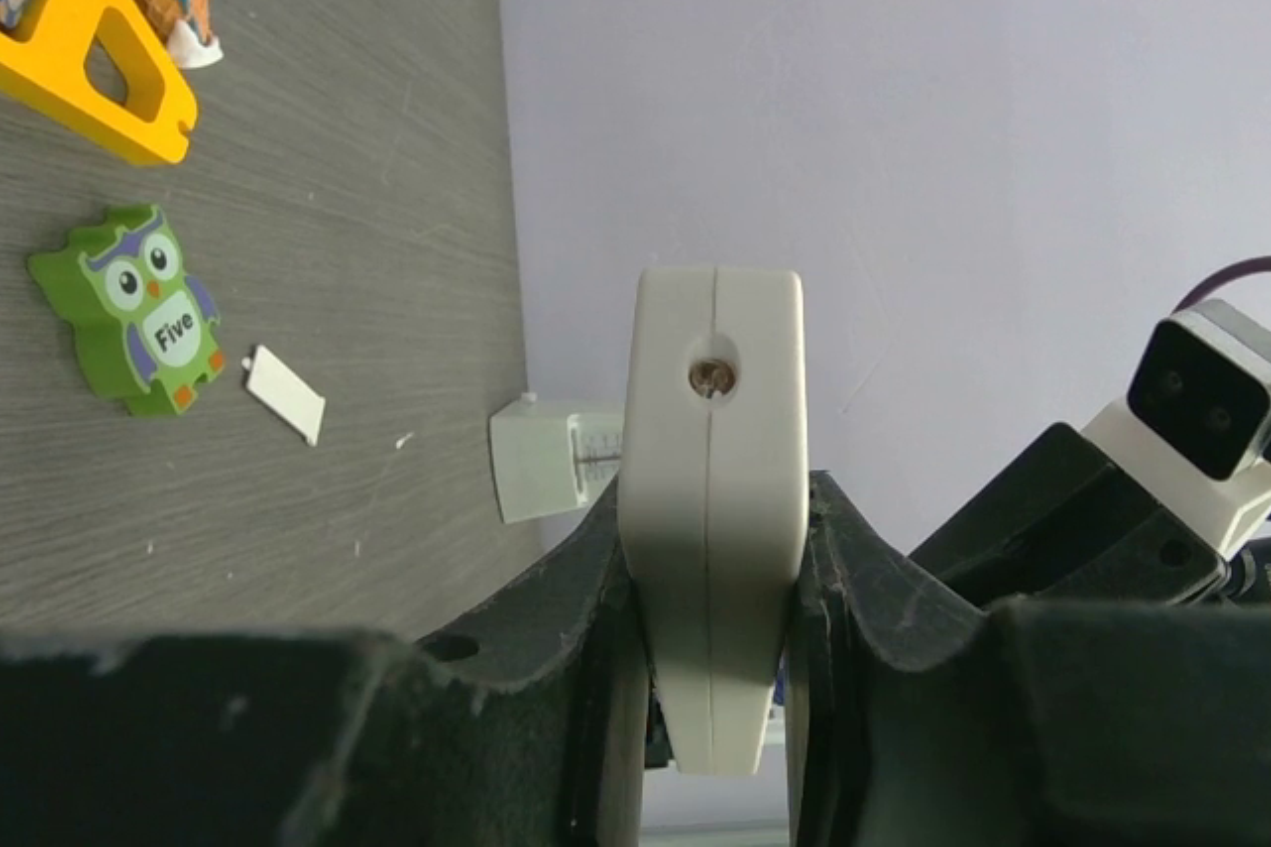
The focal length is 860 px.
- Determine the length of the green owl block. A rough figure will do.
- 7 cm.
